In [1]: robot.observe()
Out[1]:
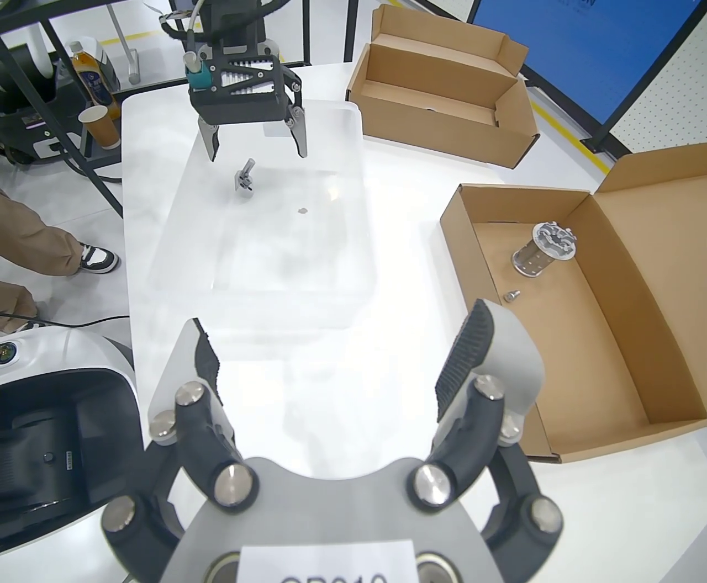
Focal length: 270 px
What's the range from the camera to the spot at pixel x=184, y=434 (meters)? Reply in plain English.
Around 0.068 metres.
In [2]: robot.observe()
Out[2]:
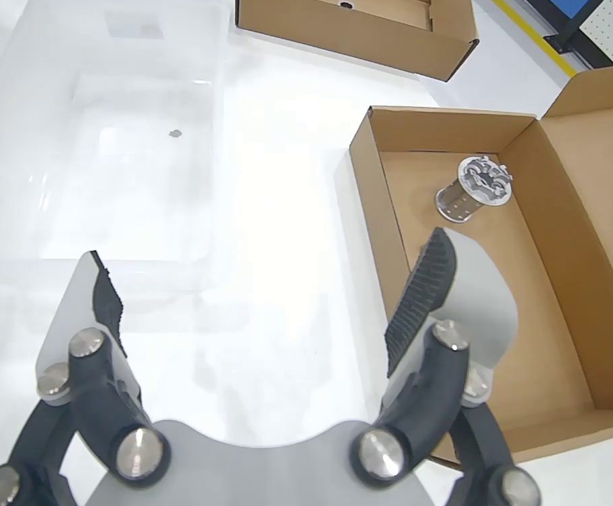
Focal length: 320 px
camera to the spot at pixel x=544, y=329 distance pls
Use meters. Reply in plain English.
I'd estimate 0.353 metres.
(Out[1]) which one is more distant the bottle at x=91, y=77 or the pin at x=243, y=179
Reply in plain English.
The bottle is further.
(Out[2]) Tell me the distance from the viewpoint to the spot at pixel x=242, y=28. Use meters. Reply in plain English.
0.422 metres from the camera.
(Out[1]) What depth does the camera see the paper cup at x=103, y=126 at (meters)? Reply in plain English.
Estimated at 0.672 metres.
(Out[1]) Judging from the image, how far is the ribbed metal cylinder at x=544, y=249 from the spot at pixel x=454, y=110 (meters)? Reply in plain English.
Roughly 0.406 metres in a straight line.
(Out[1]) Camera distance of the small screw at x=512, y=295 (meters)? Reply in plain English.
About 0.336 metres from the camera.
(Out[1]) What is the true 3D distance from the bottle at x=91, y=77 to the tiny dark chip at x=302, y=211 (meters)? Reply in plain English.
About 0.889 metres, straight-line.
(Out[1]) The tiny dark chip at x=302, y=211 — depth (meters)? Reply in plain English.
It's about 0.382 metres away.
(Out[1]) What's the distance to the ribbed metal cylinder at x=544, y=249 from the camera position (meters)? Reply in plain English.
About 0.317 metres from the camera.
